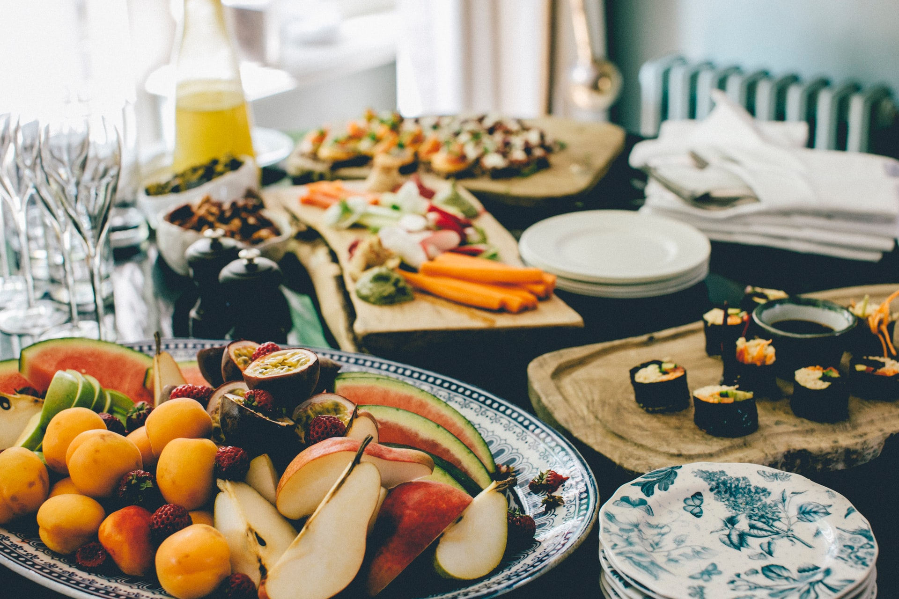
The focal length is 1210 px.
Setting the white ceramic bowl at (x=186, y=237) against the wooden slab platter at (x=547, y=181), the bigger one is the wooden slab platter.
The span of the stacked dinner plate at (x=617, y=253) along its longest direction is 18.7 centimeters.
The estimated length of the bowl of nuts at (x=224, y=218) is 12.9 centimeters.
